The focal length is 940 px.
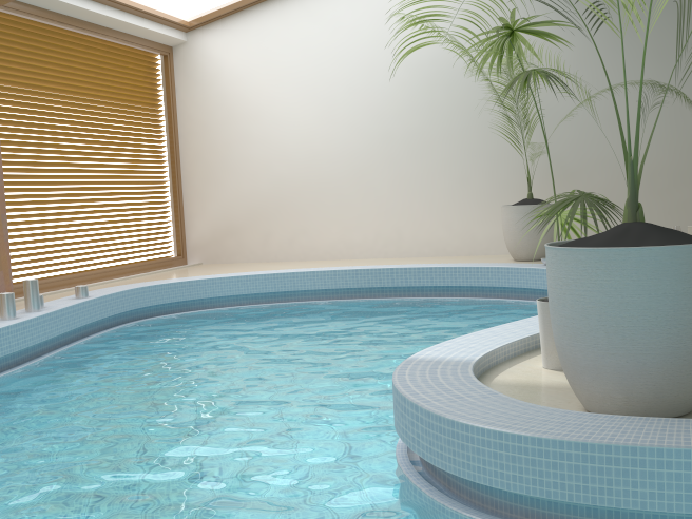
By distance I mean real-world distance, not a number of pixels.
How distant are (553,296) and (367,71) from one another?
359 inches

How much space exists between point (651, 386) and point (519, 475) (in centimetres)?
64

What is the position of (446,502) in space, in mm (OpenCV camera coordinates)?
(364, 878, 3354)

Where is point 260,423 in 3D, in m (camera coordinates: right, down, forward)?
(-0.44, 0.83, 4.72)

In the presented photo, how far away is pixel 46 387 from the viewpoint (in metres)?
5.96

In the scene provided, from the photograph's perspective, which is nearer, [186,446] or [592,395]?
[592,395]

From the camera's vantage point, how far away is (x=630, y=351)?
3.28m

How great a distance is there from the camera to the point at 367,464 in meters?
3.90

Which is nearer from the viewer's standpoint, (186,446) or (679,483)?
(679,483)

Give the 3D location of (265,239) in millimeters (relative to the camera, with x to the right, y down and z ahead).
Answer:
(-1104, -266, 12809)

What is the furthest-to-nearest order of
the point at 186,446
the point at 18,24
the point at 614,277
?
the point at 18,24 > the point at 186,446 > the point at 614,277

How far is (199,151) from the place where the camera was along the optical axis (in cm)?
1297

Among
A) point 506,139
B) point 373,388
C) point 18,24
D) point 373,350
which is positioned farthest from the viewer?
point 506,139

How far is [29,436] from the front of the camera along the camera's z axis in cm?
470

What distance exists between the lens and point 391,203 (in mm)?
12275

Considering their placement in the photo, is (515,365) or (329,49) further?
(329,49)

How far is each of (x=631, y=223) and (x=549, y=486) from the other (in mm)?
1099

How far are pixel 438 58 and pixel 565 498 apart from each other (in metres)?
9.62

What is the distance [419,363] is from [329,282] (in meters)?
5.71

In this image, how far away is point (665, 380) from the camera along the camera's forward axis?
3291 millimetres

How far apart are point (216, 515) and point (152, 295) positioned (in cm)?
609

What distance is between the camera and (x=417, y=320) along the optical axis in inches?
323

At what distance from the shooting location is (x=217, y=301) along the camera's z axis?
989cm
